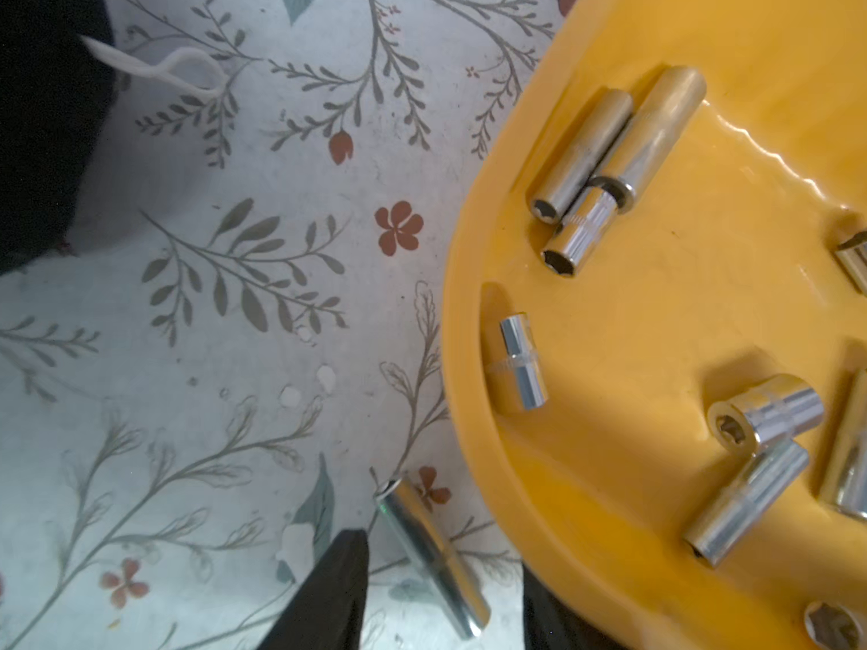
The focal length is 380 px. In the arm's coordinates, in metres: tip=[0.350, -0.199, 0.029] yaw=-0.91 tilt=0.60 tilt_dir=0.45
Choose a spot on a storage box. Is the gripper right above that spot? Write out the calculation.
Storage box: pixel (761, 109)
Spot straight below the gripper: (442, 518)
Error right in the image ≈ 0.100 m
Error up in the image ≈ 0.119 m
Image right, in the arm's axes = (cos(yaw), sin(yaw)) = (cos(-0.91), sin(-0.91)) = (0.614, -0.790)
Image up, in the arm's axes = (-sin(yaw), cos(yaw)) = (0.790, 0.614)
Move = error right × image right + error up × image up = 0.100 × (0.614, -0.790) + 0.119 × (0.790, 0.614) = (0.155, -0.006) m
Goal = tip + move = (0.350, -0.199) + (0.155, -0.006) = (0.505, -0.205) m
Length of the move = √(0.155² + (-0.006)²) = 0.155 m
Lined up (within 0.02 m)? 0.155 ≥ 0.02, so no
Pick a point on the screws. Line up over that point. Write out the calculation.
Screws: pixel (768, 407)
Spot straight below the gripper: (442, 518)
Error right in the image ≈ 0.101 m
Error up in the image ≈ 0.030 m
Image right, in the arm's axes = (cos(yaw), sin(yaw)) = (cos(-0.91), sin(-0.91)) = (0.614, -0.790)
Image up, in the arm's axes = (-sin(yaw), cos(yaw)) = (0.790, 0.614)
Move = error right × image right + error up × image up = 0.101 × (0.614, -0.790) + 0.030 × (0.790, 0.614) = (0.086, -0.061) m
Goal = tip + move = (0.350, -0.199) + (0.086, -0.061) = (0.436, -0.260) m
Length of the move = √(0.086² + (-0.061)²) = 0.105 m
Already lined up (within 0.02 m)? 0.105 ≥ 0.02, so no
